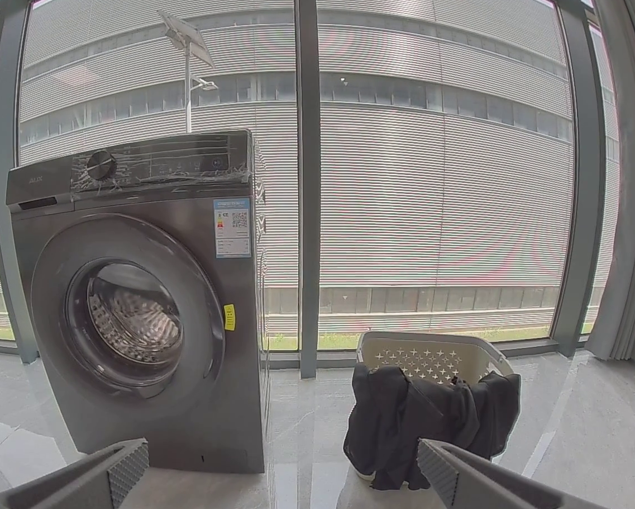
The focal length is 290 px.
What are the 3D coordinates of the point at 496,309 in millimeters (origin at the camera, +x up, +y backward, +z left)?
(-258, -1389, -939)

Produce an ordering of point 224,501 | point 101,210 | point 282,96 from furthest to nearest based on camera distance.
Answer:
point 282,96, point 224,501, point 101,210

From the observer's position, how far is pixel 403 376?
57.1cm

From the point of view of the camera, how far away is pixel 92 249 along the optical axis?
0.49 meters

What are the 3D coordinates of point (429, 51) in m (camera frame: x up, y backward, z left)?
(0.888, -1.125, -0.504)

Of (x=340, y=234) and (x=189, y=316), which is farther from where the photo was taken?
(x=340, y=234)

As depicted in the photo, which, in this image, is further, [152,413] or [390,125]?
[390,125]

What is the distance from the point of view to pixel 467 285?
1.34m

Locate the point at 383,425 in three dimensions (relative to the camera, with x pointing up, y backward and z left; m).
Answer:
(-0.348, -0.538, -0.148)

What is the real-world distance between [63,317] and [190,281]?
353mm

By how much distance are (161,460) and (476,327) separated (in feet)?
4.89

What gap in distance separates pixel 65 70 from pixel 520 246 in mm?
2359

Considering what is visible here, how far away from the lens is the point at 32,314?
46.9 cm

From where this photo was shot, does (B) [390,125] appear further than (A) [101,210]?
Yes

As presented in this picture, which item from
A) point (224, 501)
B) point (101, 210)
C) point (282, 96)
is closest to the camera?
point (101, 210)

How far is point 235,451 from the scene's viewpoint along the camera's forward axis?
1.973 ft

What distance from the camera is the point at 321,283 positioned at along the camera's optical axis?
1.25 meters

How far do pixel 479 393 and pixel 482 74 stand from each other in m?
1.35

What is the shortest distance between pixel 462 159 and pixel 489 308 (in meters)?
0.74

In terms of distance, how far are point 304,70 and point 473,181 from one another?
2.803 feet

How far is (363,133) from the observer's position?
1.17 m

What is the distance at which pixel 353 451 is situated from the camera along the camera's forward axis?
560 millimetres

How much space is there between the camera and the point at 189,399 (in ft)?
1.85
